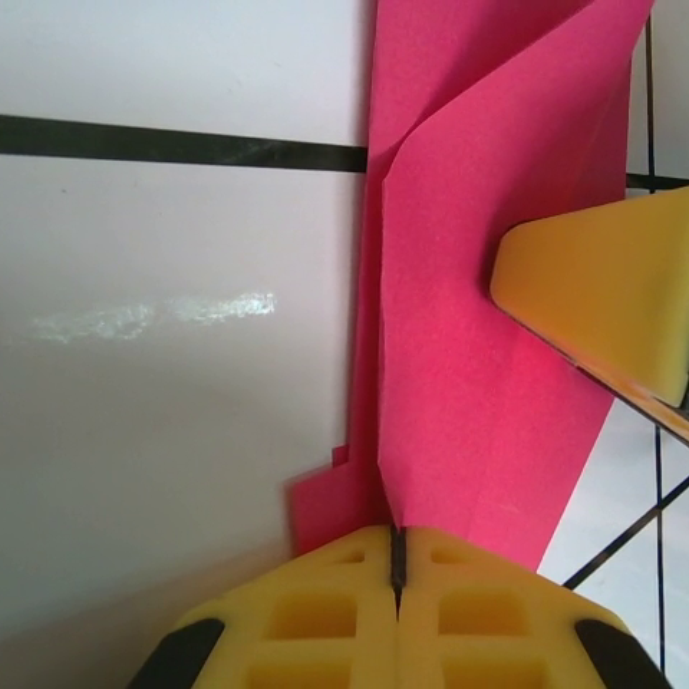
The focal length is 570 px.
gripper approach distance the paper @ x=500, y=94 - 4.5 centimetres
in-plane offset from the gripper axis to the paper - right: 1.8 centimetres and up: 6.8 centimetres
